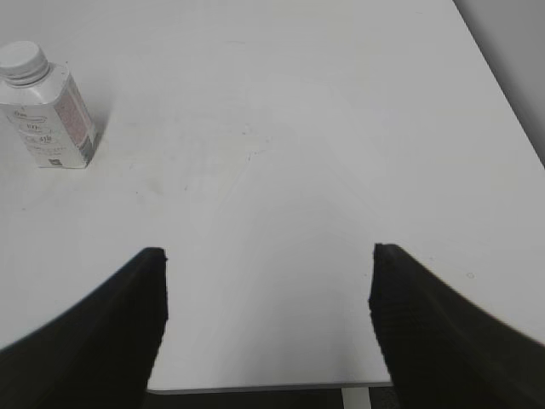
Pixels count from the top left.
Prompt: Estimate how far the bottle at (54, 119) sits to the left or right of the gripper tips. Answer in a sentence.
Response: The horizontal offset in the image from the tool tip to the bottle at (54, 119) is 196mm to the left.

Prompt: How far ahead, along the approach direction, is the bottle at (54, 119) from the gripper fingers? Answer in a sentence.
Response: In the gripper's forward direction, the gap from the tips to the bottle at (54, 119) measures 289mm.

